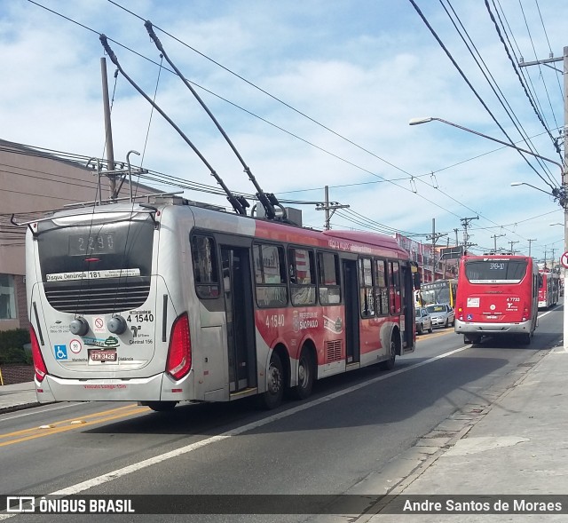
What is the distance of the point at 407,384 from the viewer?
15.5 meters

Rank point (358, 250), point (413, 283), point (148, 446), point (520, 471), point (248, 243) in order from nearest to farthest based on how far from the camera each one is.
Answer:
point (520, 471) < point (148, 446) < point (248, 243) < point (358, 250) < point (413, 283)

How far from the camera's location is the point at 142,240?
31.6 feet

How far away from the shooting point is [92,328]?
9844 millimetres

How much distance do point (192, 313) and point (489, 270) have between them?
18876mm

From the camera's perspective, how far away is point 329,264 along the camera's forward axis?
1455cm

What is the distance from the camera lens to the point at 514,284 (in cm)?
2603

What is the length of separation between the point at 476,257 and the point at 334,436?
711 inches

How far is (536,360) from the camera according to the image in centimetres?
2098

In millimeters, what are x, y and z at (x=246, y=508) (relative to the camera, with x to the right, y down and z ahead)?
(-329, 2151, 6496)

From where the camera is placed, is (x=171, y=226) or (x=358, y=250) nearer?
(x=171, y=226)

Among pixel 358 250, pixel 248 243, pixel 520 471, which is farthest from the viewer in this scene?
pixel 358 250

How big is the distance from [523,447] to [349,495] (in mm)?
2456

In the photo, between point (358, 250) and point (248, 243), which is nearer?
point (248, 243)

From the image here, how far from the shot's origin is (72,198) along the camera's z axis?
3200 centimetres

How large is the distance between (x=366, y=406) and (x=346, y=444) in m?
3.30

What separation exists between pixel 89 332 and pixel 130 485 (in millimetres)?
3055

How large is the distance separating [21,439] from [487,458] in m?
6.37

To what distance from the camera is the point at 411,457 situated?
28.3ft

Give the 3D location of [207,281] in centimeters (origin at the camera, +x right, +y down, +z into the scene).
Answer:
(-104, 28, 1012)

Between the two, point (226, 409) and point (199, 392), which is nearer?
point (199, 392)

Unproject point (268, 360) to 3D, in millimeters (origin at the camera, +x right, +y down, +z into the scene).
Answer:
(-242, 1534, 11602)

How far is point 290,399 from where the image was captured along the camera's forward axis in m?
13.1
